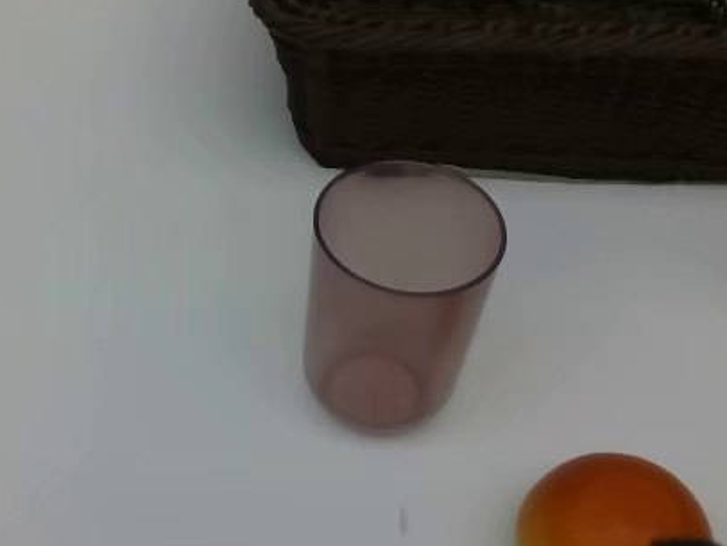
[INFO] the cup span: 11 centimeters.
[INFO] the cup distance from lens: 44 centimeters.
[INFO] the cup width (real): 6 centimeters.
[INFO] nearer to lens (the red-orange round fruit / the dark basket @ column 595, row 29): The red-orange round fruit.
